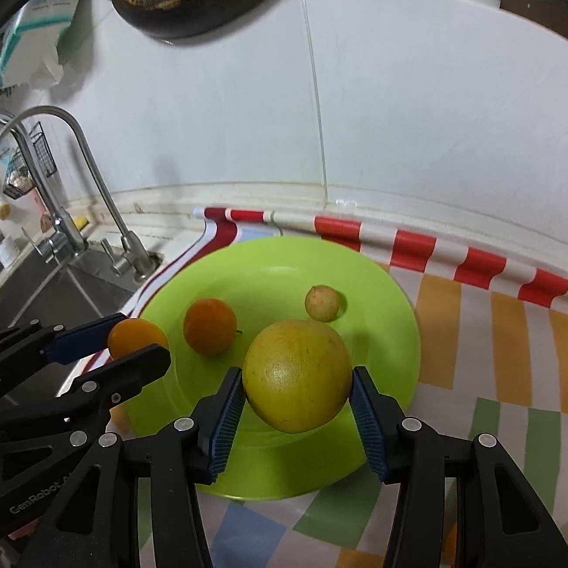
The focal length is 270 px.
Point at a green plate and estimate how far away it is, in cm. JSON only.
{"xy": [372, 315], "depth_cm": 18.9}
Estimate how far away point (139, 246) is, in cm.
28.9
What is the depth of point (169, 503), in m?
0.044
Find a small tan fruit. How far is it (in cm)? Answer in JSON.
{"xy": [322, 303], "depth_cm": 18.7}
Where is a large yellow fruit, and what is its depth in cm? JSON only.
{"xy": [298, 375], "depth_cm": 10.0}
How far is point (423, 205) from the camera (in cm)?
20.7
